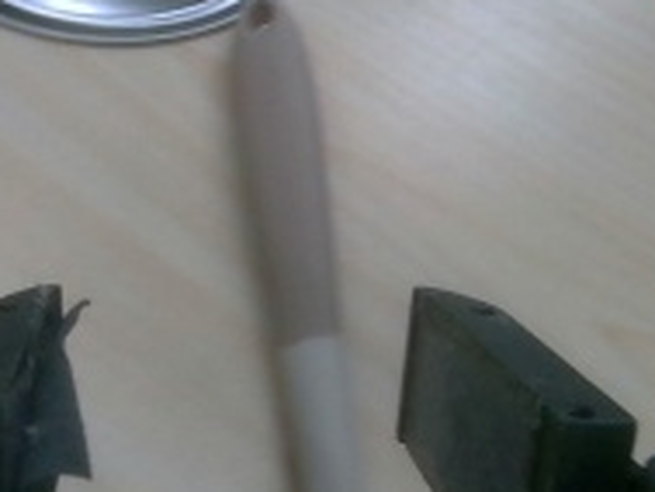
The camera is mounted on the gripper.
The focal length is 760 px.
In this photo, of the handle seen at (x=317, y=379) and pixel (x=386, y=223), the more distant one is pixel (x=386, y=223).
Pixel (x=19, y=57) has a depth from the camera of 217 millimetres.
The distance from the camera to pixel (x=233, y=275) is 198 millimetres.
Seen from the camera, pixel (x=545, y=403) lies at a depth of 77 millimetres.
